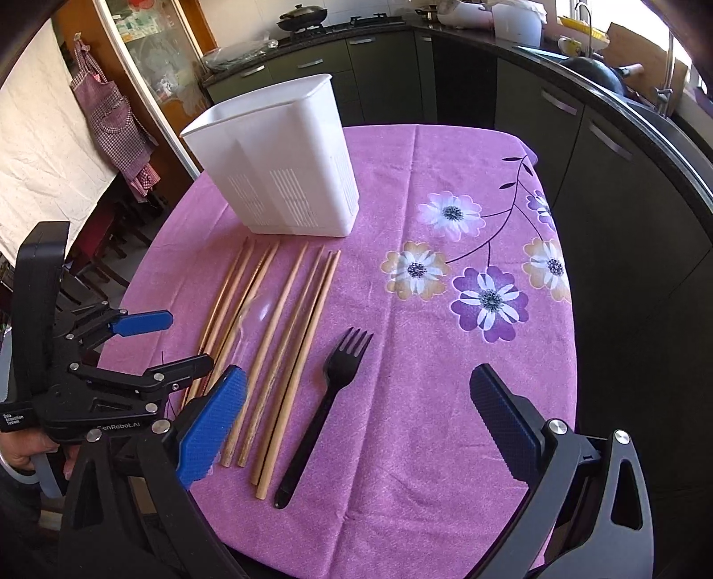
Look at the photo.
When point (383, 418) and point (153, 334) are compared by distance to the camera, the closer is point (383, 418).
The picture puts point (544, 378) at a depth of eighteen centimetres.
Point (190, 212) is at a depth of forty centimetres.
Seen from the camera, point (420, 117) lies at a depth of one hundred fifty-eight centimetres.
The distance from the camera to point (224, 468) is nineteen centimetres.
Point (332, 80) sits one hundred twenty-nine centimetres from the camera.
